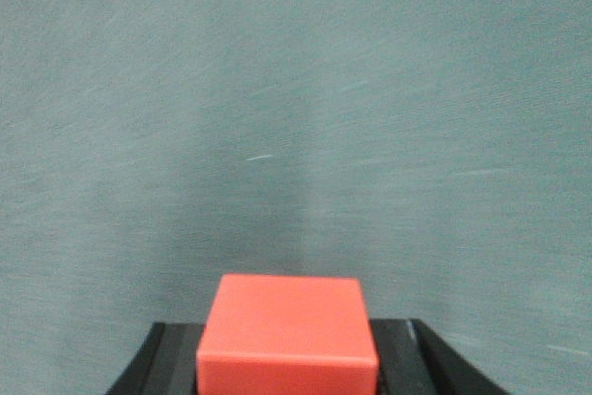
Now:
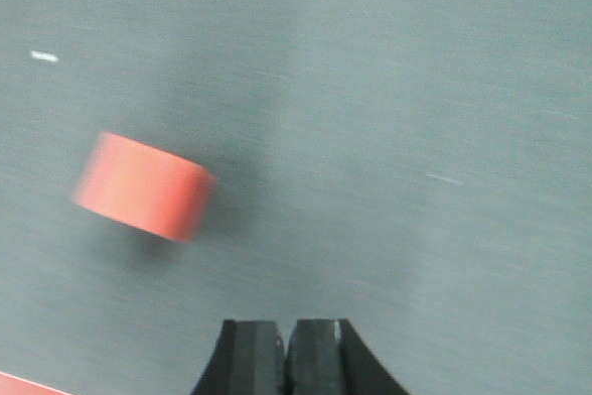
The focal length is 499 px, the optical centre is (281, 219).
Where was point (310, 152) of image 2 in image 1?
[144, 150]
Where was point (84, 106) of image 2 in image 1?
out of view
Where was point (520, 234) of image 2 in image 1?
[346, 197]
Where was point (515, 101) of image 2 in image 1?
[330, 76]
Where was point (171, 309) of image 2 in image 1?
[18, 320]
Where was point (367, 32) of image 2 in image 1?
[190, 35]
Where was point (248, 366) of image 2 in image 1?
on the gripper
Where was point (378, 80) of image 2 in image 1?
[202, 76]
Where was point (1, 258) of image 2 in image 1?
out of view
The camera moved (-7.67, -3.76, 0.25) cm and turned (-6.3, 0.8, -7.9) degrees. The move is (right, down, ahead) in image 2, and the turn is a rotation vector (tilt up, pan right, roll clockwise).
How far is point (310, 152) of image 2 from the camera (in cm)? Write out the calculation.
Match in image 1: (144, 150)
Lens distortion: small
With the camera's turn undone = (144, 150) rotated by (6.3, -0.8, 7.9) degrees = (148, 73)
Shift in x = 148 - 310 = -162 px
Pixels from centre = 148 - 281 = -133 px
Depth = (focal length * move right - pixels from centre * move ahead) / shift = (499 * (-7.67) - (-133) * 0.25) / (-162) = (-3827.33 - (-33.25)) / (-162) = -3794.08 / (-162) = 23.4 cm
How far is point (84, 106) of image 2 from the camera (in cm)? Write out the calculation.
Match in image 1: out of view, so can't triangulate
Estimated depth ~ 24.8 cm
